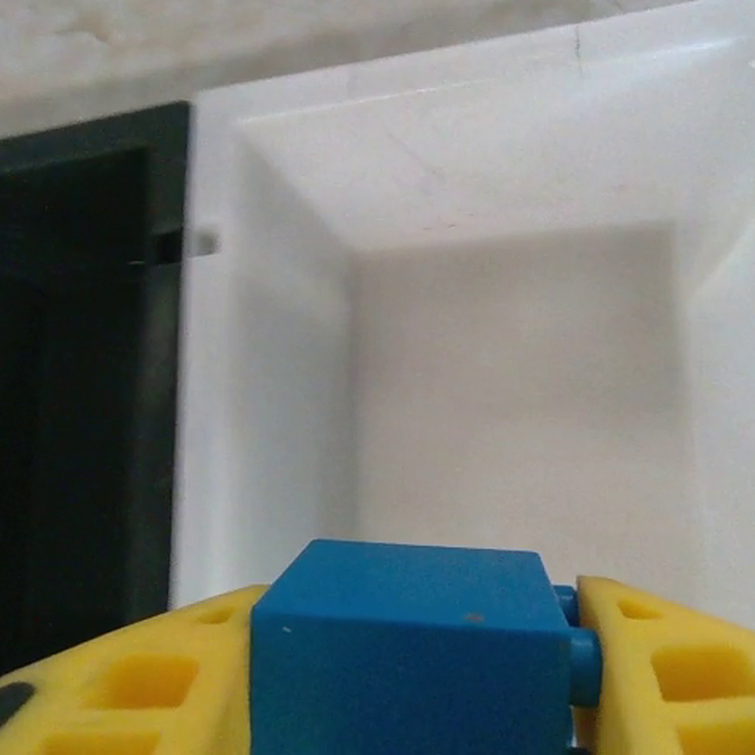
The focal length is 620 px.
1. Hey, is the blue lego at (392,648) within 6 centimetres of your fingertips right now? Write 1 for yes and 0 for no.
1
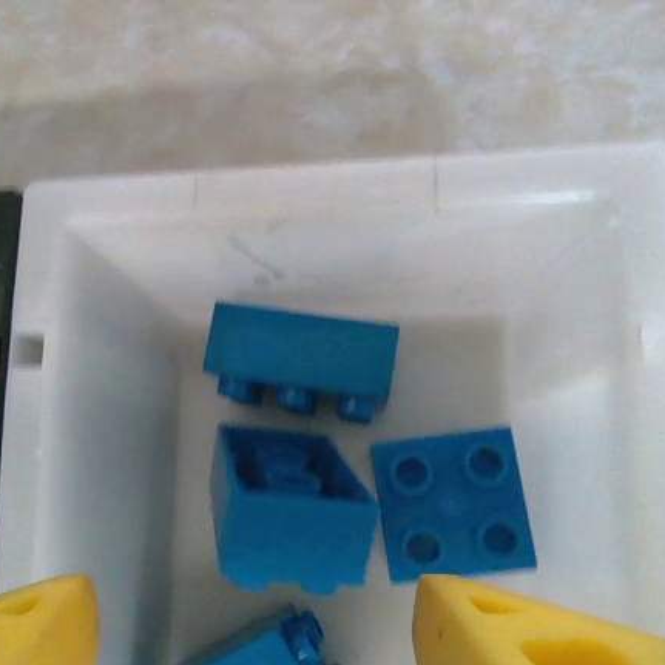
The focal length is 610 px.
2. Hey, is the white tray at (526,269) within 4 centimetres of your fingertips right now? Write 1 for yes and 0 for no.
0
